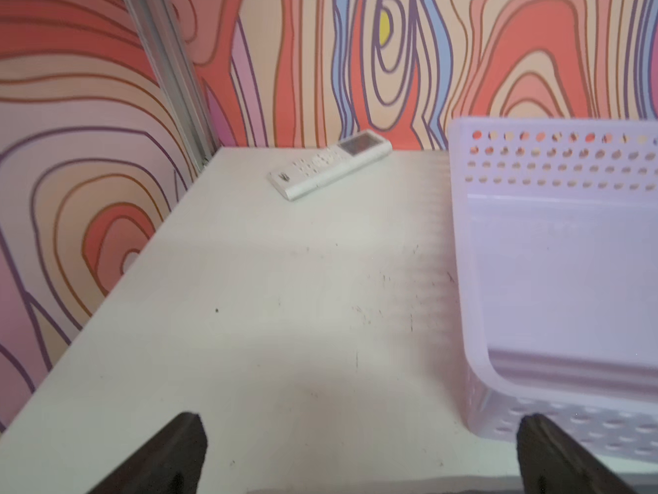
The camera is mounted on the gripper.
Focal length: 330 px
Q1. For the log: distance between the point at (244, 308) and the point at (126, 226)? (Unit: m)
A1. Best guess: 0.207 m.

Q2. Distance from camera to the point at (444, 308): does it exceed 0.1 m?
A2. yes

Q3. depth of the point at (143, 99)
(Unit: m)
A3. The camera is 0.414 m from the point at (143, 99).

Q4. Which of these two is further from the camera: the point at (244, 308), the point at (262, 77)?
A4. The point at (262, 77), I'd say.

